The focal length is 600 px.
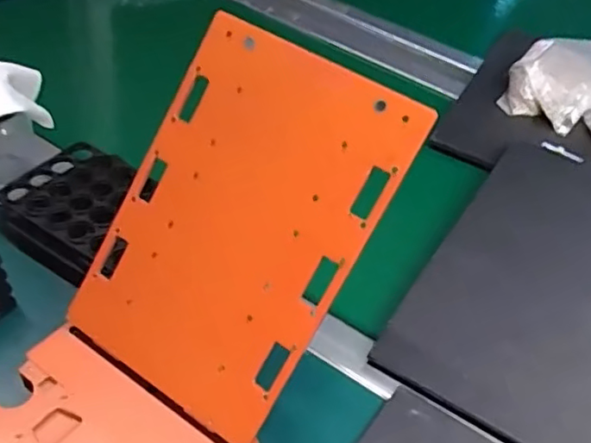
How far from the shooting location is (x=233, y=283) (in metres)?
0.381

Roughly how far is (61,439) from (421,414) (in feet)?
0.832

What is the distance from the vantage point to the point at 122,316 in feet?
1.336

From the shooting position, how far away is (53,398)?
0.387 meters

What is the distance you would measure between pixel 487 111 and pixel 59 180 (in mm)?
509

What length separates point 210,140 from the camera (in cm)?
39.4

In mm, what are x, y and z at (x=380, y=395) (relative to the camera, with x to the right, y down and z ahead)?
(65, 133, 452)

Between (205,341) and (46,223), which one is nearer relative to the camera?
(205,341)

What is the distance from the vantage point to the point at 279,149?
381 mm

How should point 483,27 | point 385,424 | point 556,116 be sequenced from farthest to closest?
point 483,27 → point 556,116 → point 385,424

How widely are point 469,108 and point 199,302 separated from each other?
1.631ft

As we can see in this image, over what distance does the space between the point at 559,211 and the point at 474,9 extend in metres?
0.882

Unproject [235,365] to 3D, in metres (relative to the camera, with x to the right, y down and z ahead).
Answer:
(-0.037, 0.090, 0.369)

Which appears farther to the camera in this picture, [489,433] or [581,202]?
[581,202]

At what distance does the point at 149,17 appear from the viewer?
3.209ft

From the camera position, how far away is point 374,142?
0.356 m

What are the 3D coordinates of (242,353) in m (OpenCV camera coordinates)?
(-0.033, 0.083, 0.370)

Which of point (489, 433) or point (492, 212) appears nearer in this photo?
point (489, 433)

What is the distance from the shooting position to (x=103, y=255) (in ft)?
1.341

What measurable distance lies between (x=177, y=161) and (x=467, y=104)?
0.471 m

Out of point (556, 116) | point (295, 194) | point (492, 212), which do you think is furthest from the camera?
point (556, 116)

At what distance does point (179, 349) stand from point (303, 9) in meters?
0.671

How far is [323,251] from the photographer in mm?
359
